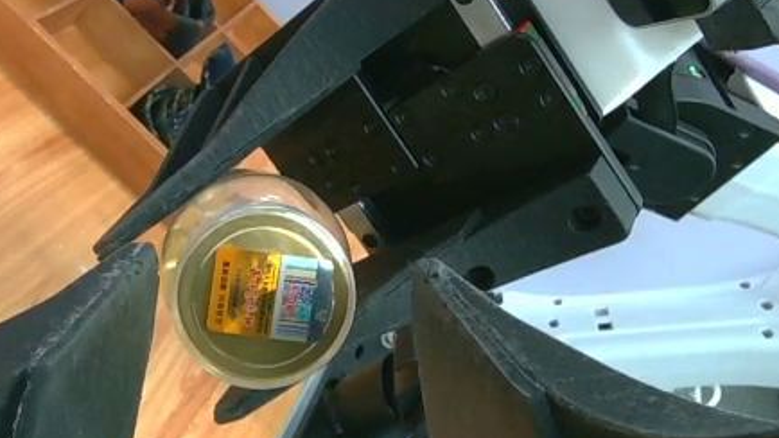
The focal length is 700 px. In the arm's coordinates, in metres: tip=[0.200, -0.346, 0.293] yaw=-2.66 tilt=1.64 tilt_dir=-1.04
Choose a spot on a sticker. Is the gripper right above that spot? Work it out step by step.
Sticker: pixel (271, 297)
Going straight down, the gripper lands at: (282, 269)
Gap right in the picture ~ 0.001 m
Gap up in the picture ~ -0.005 m
Picture right, in the arm's axes = (cos(yaw), sin(yaw)) = (cos(-2.66), sin(-2.66)) = (-0.886, -0.463)
Picture up, in the arm's axes = (-sin(yaw), cos(yaw)) = (0.463, -0.886)
Move = gap right * picture right + gap up * picture up = 0.001 * (-0.886, -0.463) + (-0.005) * (0.463, -0.886) = (-0.003, 0.004) m
New position = tip + move = (0.200, -0.346) + (-0.003, 0.004) = (0.197, -0.342) m
Distance to move = sqrt((-0.003)**2 + 0.004**2) = 0.005 m
Lined up (within 0.02 m)? 0.005 < 0.02, so yes
